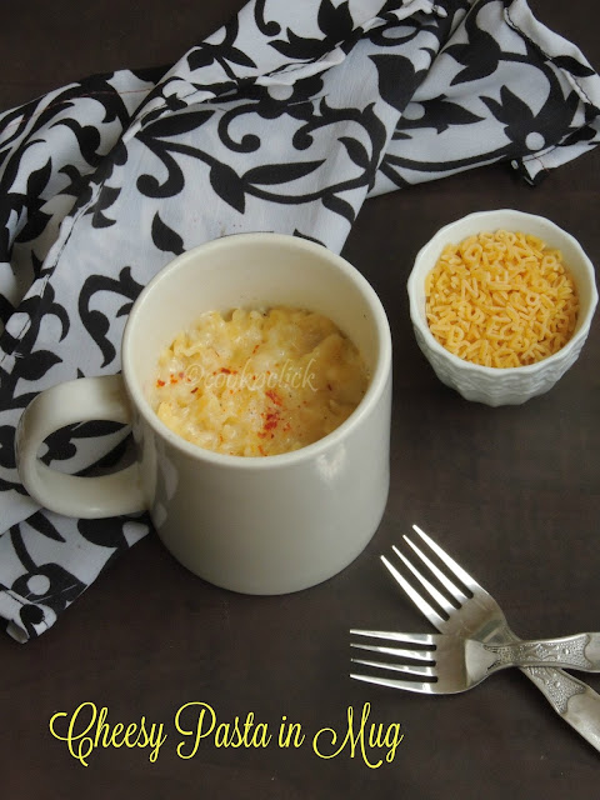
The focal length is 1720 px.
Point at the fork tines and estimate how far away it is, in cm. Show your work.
Pixel: (433, 580)
Edge pixels: (403, 536), (455, 610)
Apparent size = √((455 − 403)² + (610 − 536)²) = 90 px
Real size ≈ 3.1 cm
Distance from the camera = focal length × real size ÷ apparent size = 1720 × 3.1 ÷ 90 = 59.2 cm
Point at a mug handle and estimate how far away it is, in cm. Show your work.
Pixel: (73, 485)
Edge pixels: (64, 383), (90, 518)
Apparent size = √((90 − 64)² + (518 − 383)²) = 137 px
Real size ≈ 4.5 cm
Distance from the camera = focal length × real size ÷ apparent size = 1720 × 4.5 ÷ 137 = 56.5 cm
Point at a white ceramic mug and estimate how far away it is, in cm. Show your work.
Pixel: (226, 489)
Edge pixels: (193, 571), (290, 238)
Apparent size = √((290 − 193)² + (571 − 238)²) = 347 px
Real size ≈ 11.6 cm
Distance from the camera = focal length × real size ÷ apparent size = 1720 × 11.6 ÷ 347 = 57.5 cm
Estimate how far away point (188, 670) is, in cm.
58.9
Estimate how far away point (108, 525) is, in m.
0.614
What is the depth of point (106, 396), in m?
0.557
